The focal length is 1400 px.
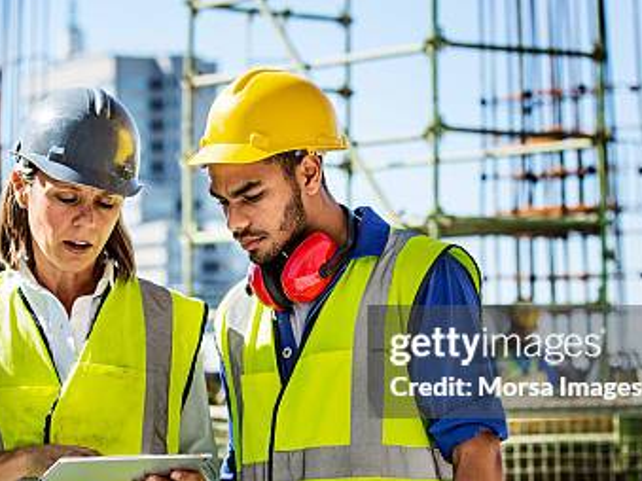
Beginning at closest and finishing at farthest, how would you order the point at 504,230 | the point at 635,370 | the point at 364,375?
the point at 364,375 → the point at 635,370 → the point at 504,230

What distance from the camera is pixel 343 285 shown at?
10.8 ft

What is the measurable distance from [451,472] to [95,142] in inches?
46.8

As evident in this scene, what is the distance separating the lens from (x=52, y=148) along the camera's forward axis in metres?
3.47

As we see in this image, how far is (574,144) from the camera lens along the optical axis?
12.3m

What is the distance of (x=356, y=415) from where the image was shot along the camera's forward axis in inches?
127

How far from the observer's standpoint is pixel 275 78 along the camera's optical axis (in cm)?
352

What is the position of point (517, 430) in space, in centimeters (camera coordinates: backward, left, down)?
(-976, -136, 132)

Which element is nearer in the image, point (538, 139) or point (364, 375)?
point (364, 375)

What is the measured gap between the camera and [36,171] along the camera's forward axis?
3.53 metres

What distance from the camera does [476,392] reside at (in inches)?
122

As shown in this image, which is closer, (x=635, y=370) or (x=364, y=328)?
(x=364, y=328)

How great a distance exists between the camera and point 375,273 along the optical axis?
3286 mm

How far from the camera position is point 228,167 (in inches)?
135

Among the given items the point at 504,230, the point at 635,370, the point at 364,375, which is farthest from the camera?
the point at 504,230

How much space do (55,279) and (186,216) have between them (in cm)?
1017

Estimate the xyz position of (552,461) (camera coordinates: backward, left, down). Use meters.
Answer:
(-9.93, -1.62, 1.55)

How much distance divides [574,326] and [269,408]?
9.34 meters

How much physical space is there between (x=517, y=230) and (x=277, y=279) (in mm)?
9231

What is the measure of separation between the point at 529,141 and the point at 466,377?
10.3 metres

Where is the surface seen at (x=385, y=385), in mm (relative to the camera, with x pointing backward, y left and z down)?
(-3204, -147, 330)

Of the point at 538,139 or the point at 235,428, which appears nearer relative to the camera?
the point at 235,428

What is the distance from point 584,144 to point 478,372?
31.4ft
